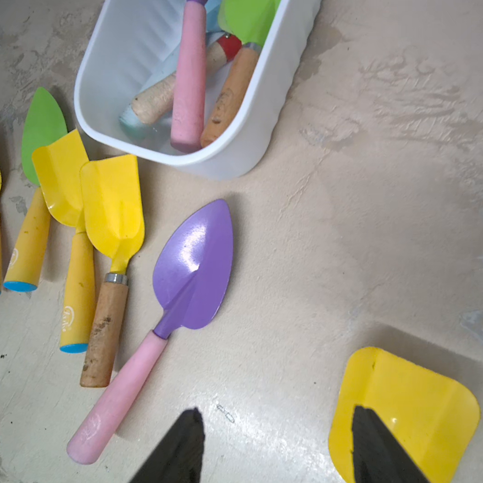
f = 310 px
Question: Ignoring left-right and up-down, how far ahead of the fingers along the gripper's axis is the yellow shovel near column 411, row 409? Report lengths in inches. Digits only.
Answer: 2.6

Question: left or right of the jaws: the yellow shovel near column 411, row 409
Answer: right

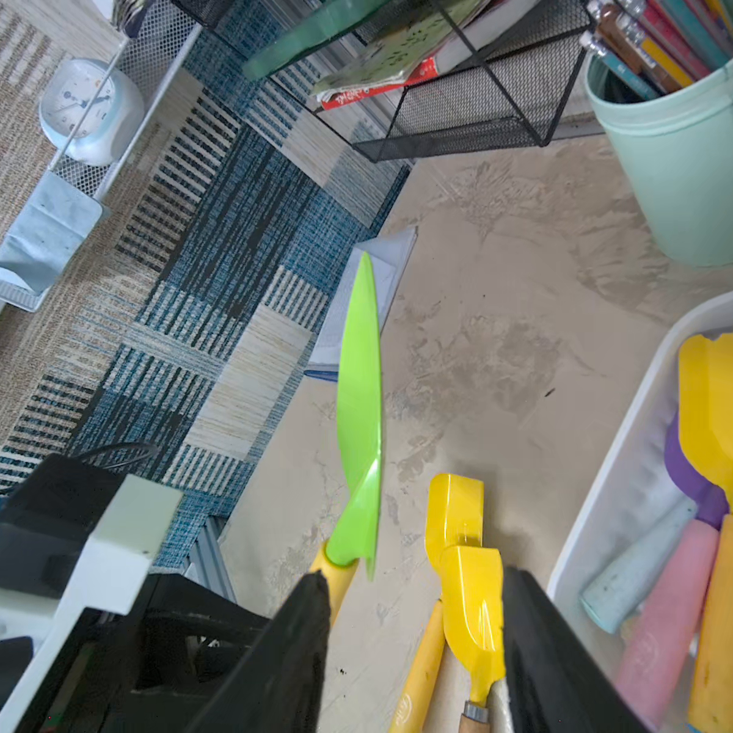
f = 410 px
Question: Ignoring left-right and up-down, how far ahead of the fingers along the gripper's axis is the mint-green cup near column 721, row 159? Report lengths in inches. Digits only.
Answer: 8.2

Question: left or right of the jaws: the storage box near column 614, row 457
Answer: right

